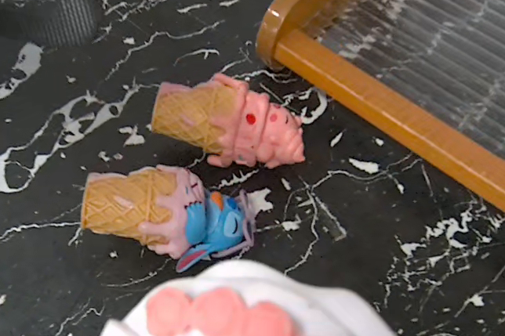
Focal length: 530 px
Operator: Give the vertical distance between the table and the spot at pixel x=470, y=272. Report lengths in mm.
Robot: 0 millimetres.
